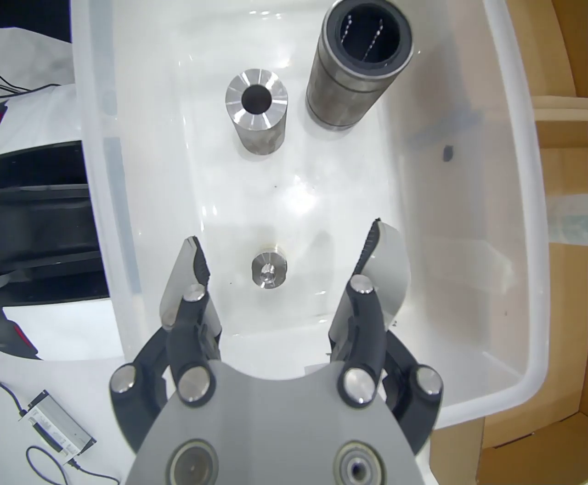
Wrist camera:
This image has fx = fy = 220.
Q1. the bore at [257, 98] or the larger dark-lined cylindrical bearing at [357, 70] nearer to camera
Return JSON.
A1. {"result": "larger dark-lined cylindrical bearing"}

Q2. the point at [298, 366] or the point at [88, 424] nearer to camera
Return JSON.
A2. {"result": "point at [298, 366]"}

Q3. the point at [108, 225] or the point at [433, 215] nearer to camera
Return JSON.
A3. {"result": "point at [108, 225]"}

Q4. the point at [500, 148] or the point at [307, 155] nearer to camera
Return JSON.
A4. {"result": "point at [500, 148]"}

Q5. I'd like the distance from the camera to the point at [468, 414]. Measure in m. Return JSON.
A5. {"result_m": 0.100}

Q6. Estimate the real-world distance between the larger dark-lined cylindrical bearing at [357, 70] and the bore at [257, 98]. Measure in m. Return JSON.
A6. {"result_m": 0.061}

